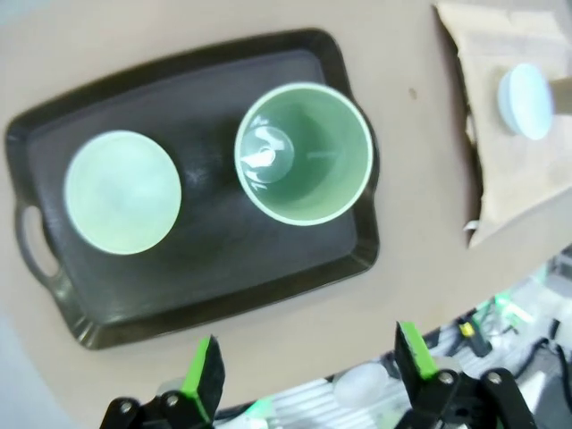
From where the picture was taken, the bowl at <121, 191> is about 12 inches away.
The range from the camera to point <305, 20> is 13 inches.
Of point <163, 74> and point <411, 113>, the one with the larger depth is point <411, 113>.
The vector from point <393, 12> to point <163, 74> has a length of 12 inches.
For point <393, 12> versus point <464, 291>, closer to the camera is point <393, 12>.
